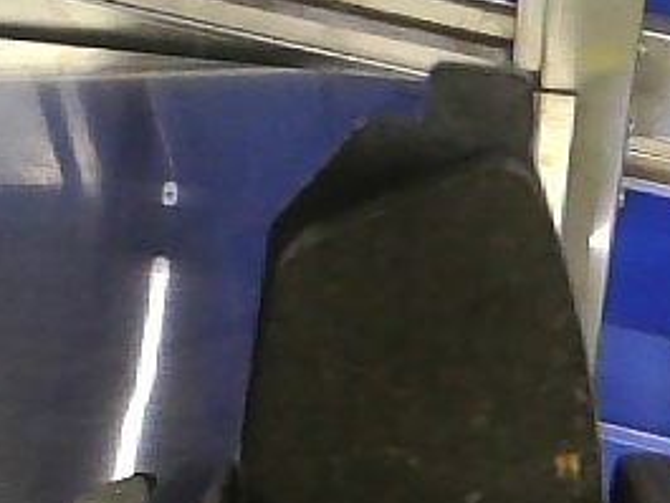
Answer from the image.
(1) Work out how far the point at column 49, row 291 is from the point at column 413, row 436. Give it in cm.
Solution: 43.7 cm
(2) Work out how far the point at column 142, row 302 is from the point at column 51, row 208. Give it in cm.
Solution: 8.1 cm
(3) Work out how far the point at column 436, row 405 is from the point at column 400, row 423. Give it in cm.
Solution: 0.4 cm
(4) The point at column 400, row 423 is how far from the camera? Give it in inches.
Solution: 4.6 in
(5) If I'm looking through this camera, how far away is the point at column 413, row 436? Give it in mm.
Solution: 118 mm
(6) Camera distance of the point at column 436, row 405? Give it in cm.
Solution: 11.8 cm
